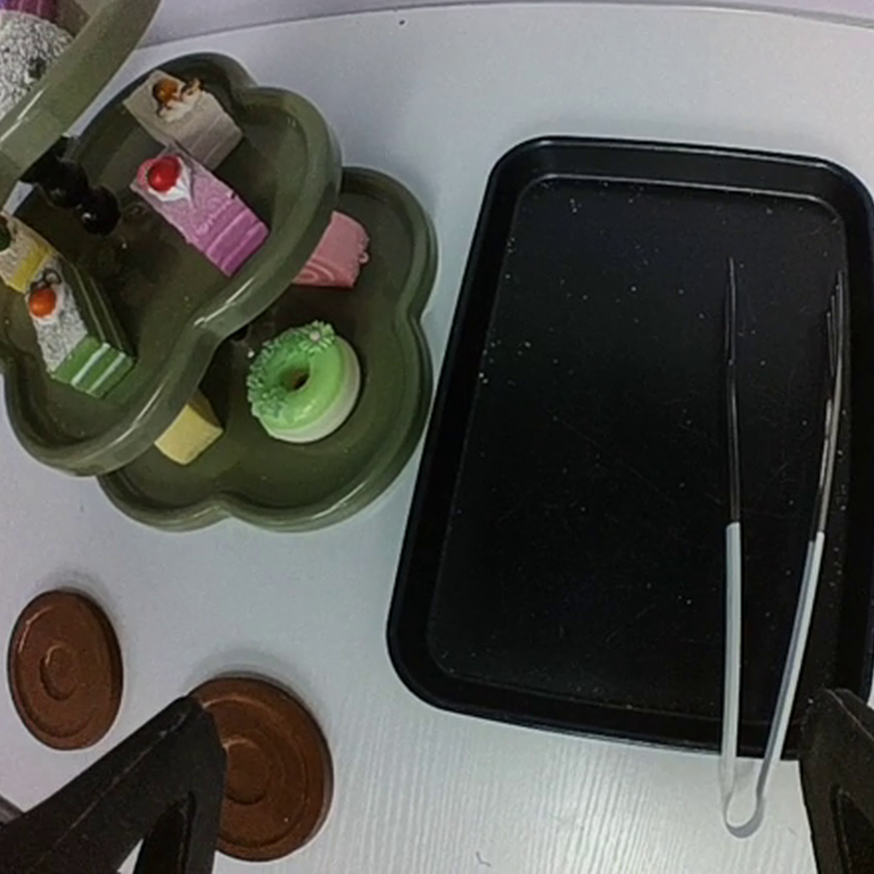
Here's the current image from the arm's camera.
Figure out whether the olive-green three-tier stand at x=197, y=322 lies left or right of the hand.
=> left
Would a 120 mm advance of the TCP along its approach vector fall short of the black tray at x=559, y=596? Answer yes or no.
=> yes
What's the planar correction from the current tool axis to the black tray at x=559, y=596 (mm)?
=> right 25 mm, then down 155 mm
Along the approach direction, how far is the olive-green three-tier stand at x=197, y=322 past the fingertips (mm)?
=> 187 mm
